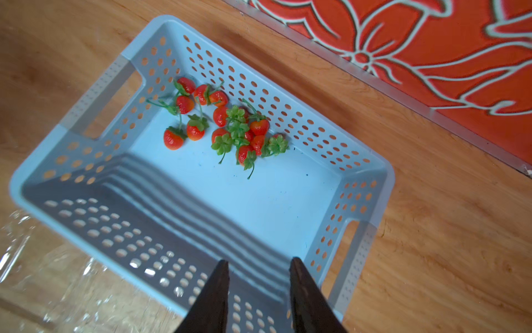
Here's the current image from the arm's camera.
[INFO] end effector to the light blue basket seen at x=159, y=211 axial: 12.5 centimetres.
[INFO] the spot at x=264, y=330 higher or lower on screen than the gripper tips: Lower.
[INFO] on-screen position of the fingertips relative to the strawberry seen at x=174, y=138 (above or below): Below.
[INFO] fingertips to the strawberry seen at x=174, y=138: 11.6 centimetres left, 0.5 centimetres up and 17.2 centimetres forward.
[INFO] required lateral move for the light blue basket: Left.
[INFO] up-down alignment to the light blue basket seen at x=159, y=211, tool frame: 7.0 centimetres down.
